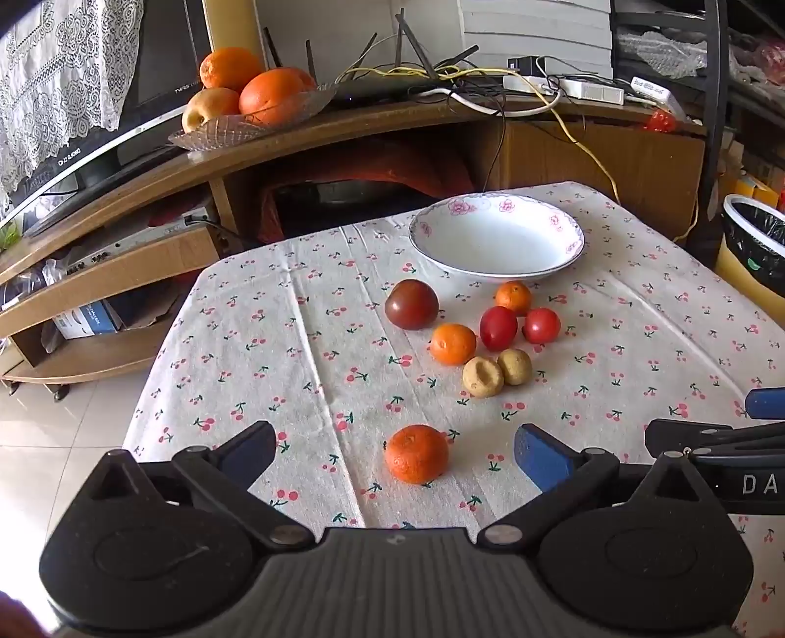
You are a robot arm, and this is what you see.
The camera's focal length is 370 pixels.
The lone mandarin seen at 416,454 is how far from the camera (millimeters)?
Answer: 188
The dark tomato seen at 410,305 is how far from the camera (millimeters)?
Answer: 280
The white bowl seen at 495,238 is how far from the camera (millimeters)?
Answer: 383
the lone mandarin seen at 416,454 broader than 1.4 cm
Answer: yes
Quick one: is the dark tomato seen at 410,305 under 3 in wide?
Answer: yes
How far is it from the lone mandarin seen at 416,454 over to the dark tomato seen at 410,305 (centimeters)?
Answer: 12.7
